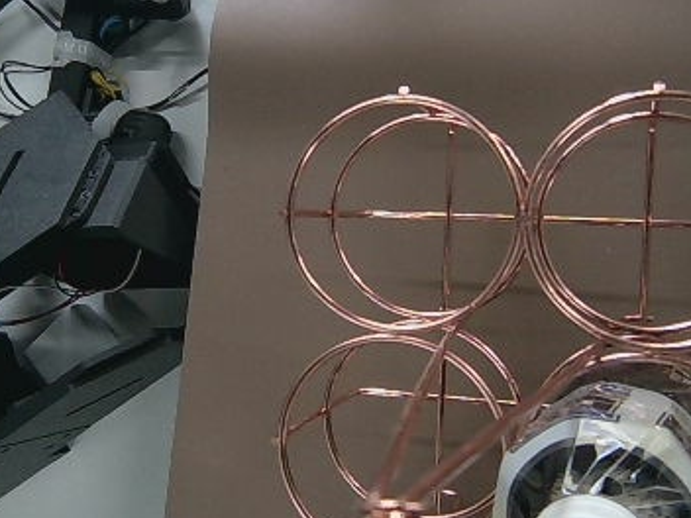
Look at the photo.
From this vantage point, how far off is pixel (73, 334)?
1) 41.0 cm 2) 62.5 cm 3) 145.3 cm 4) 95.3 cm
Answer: 2
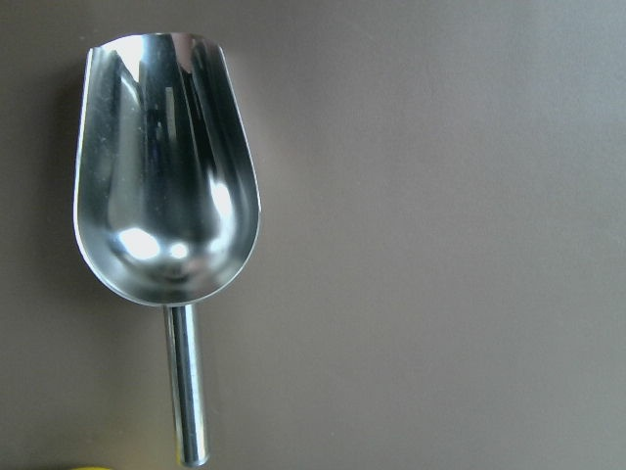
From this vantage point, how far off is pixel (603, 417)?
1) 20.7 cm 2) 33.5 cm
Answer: 2
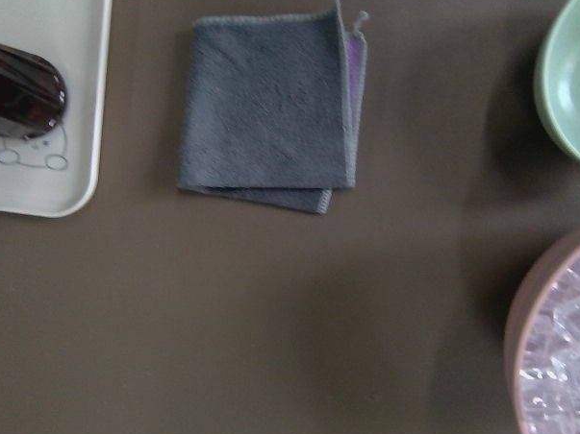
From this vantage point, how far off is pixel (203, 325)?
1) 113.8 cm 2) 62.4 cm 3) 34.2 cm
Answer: 3
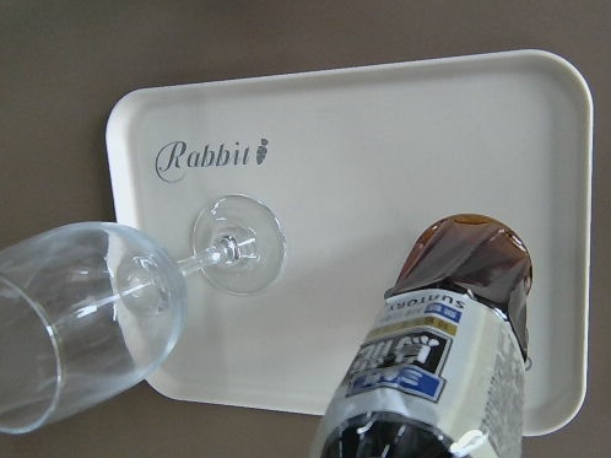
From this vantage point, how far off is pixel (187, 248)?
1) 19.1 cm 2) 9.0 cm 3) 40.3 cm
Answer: 3
